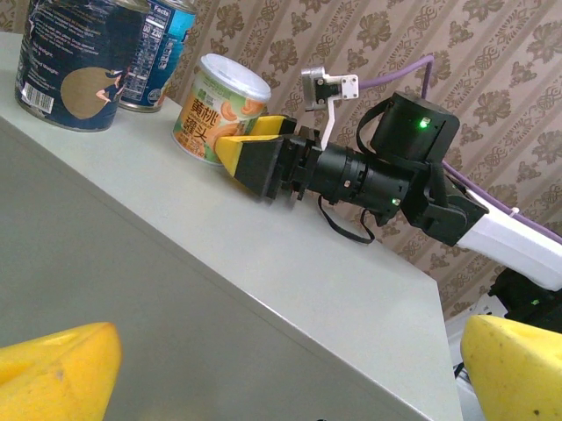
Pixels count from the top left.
> Which way should the blue-labelled can at [170, 17] slide to reach the nearer side edge of the photo, left or right?
left
> Shifting the gripper to the camera's right: is that moving closer to the dark can at [79, 44]?
no
> Reading this photo right to left, which comes first, the dark can at [79, 44] or the blue-labelled can at [170, 17]?
the blue-labelled can
